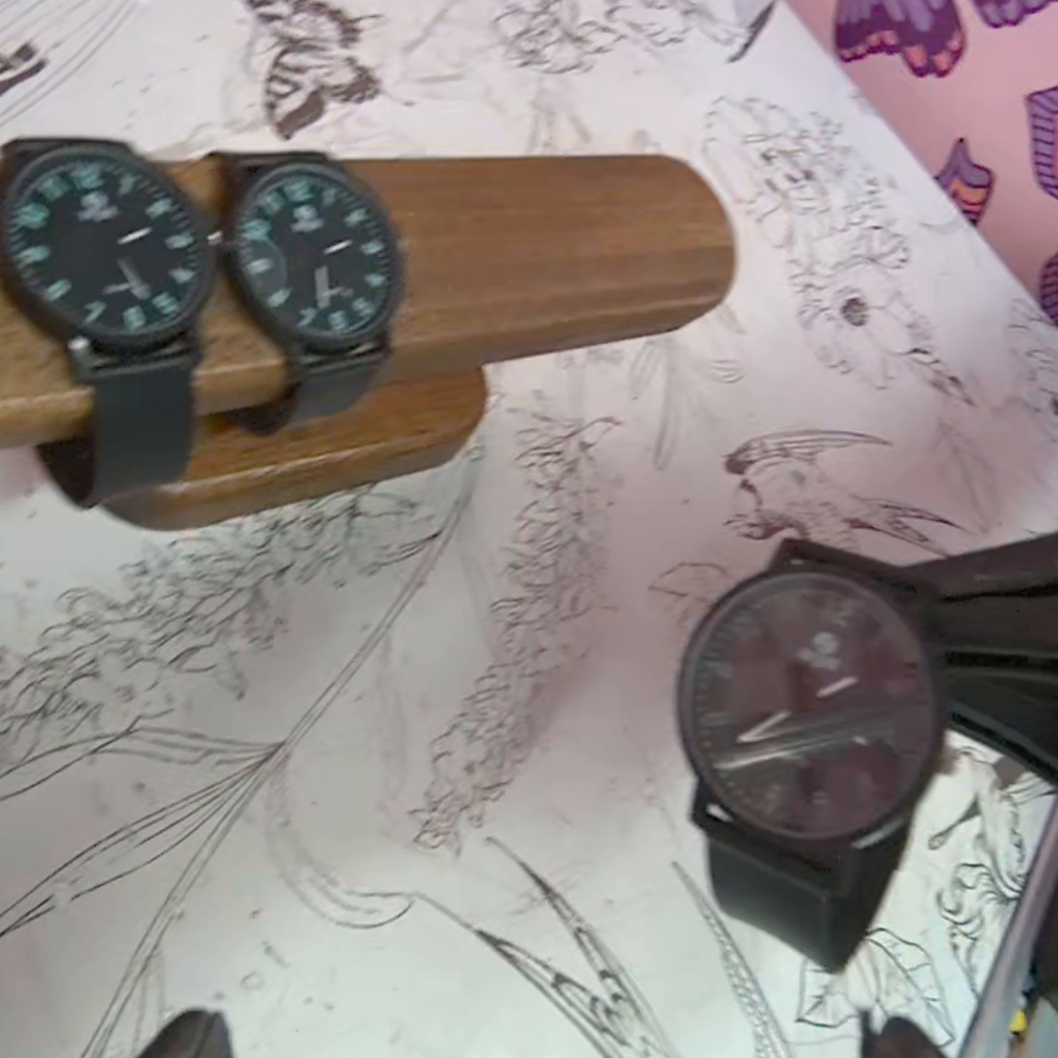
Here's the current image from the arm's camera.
The real width of the endmost watch seen at (811, 706) is roughly 38 millimetres.
The strap seen at (144, 390) and the endmost watch seen at (811, 706) are 139 millimetres apart.
In real life, the endmost watch seen at (811, 706) is about 62 millimetres long.
